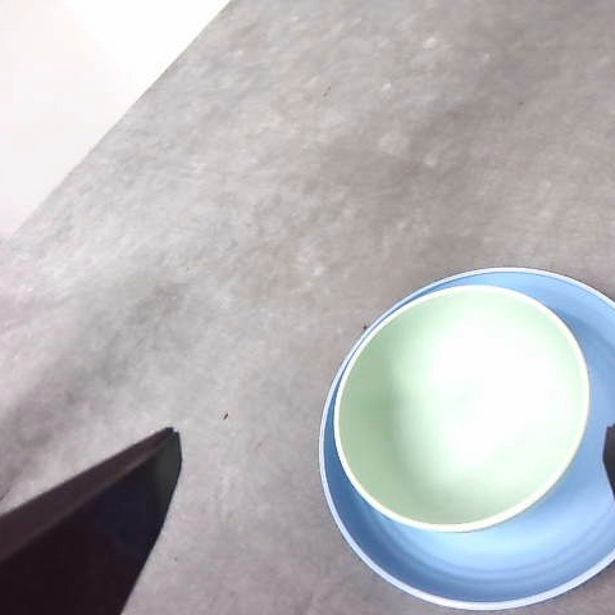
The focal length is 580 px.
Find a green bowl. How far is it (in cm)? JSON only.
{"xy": [463, 396], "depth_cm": 33.7}
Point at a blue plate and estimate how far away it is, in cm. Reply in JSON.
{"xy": [519, 563], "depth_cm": 29.3}
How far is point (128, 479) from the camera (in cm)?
10.1
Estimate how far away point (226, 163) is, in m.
0.619
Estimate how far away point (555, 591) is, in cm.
26.8
